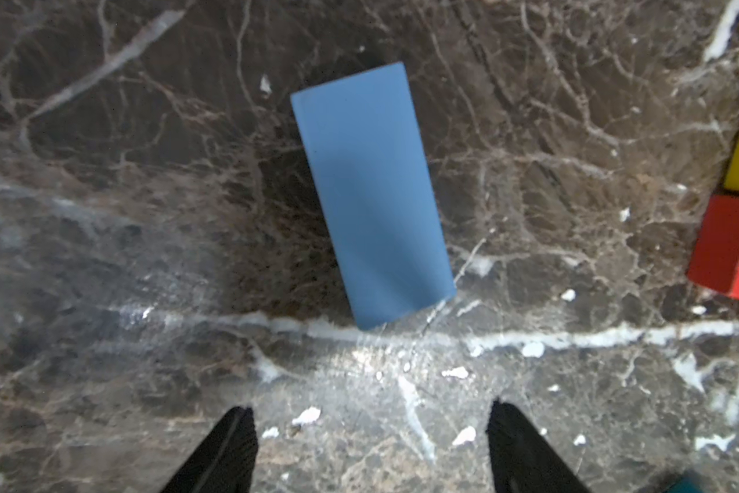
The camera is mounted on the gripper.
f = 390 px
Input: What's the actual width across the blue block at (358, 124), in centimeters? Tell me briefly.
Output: Close to 2.8 centimeters.
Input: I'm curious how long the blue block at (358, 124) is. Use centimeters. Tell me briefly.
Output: Approximately 6.0 centimeters.
